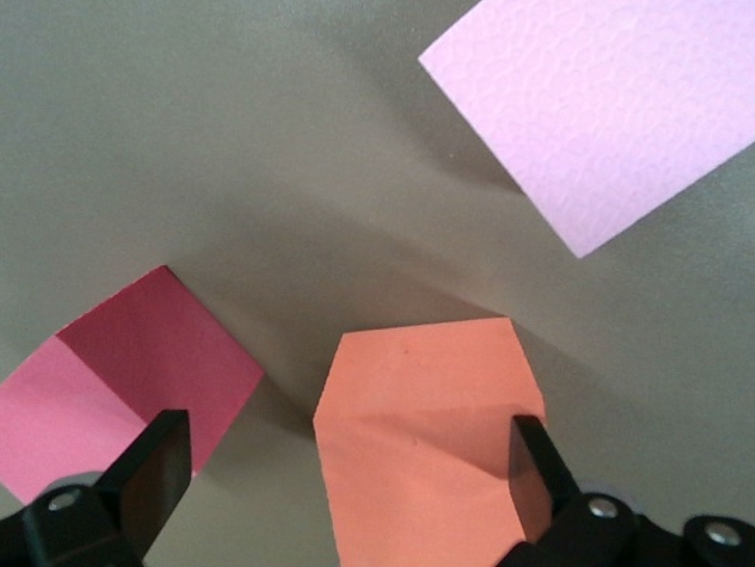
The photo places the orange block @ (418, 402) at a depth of 15.2 cm.
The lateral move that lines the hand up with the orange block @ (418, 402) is 2.0 cm right.
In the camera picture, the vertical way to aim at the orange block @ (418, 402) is up.
